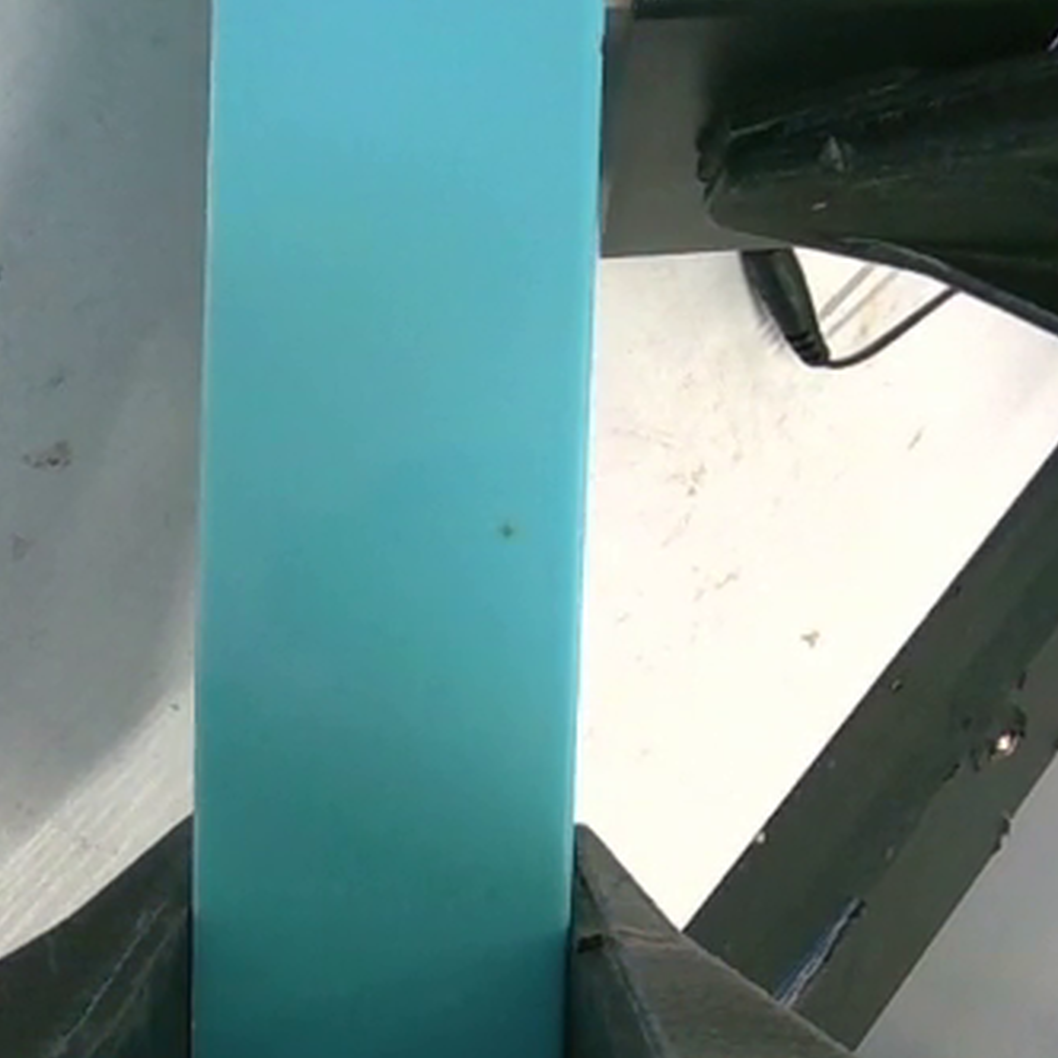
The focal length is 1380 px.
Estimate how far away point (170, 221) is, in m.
0.162
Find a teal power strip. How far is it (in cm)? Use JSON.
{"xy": [406, 20], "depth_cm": 10.6}
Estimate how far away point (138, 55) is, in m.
0.152
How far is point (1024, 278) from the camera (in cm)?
16.2
